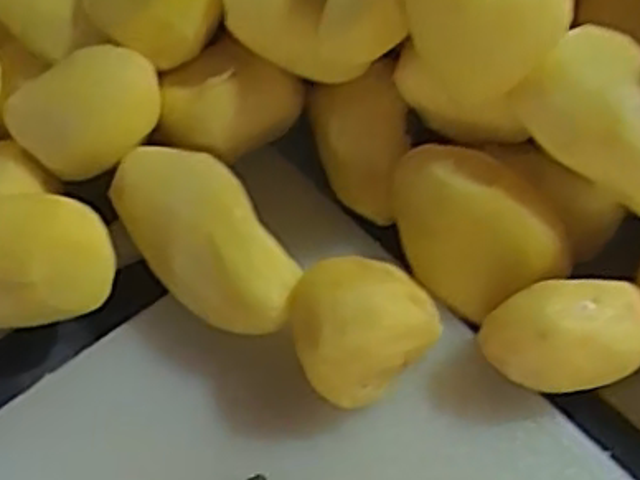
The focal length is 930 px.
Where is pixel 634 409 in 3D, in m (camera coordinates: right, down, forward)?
(0.133, 0.072, 0.389)

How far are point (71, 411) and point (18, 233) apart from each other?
0.244 ft

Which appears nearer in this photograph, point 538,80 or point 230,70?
point 538,80

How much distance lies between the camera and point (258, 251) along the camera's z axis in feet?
1.198

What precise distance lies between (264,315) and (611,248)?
16.5cm

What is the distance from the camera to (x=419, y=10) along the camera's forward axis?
374 mm

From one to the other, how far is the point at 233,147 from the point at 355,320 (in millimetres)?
124

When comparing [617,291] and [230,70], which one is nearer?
[617,291]

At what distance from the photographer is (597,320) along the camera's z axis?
356 millimetres

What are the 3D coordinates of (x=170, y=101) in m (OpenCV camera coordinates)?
(-0.067, -0.063, 0.420)

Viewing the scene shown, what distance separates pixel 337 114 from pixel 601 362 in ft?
0.516

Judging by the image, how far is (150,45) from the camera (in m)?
0.419

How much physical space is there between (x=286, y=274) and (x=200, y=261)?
0.119 feet

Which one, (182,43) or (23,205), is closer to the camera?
(23,205)

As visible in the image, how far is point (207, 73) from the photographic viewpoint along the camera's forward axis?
0.415 meters

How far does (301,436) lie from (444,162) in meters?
0.130

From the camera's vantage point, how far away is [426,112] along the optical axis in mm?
419

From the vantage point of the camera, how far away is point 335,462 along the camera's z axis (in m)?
0.353

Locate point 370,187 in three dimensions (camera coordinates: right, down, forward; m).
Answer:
(0.023, -0.024, 0.414)

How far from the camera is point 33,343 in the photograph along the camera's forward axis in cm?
38.3

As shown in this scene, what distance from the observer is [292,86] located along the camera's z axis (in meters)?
0.416
